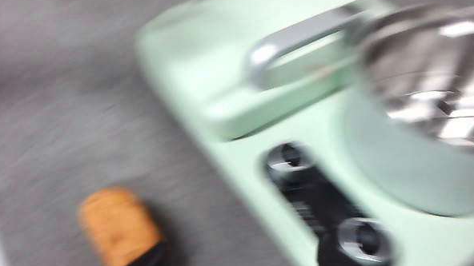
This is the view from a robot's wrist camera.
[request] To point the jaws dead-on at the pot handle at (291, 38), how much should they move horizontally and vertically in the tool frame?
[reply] Right: 4.1cm, up: 6.2cm
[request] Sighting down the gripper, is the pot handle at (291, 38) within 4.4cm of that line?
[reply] No
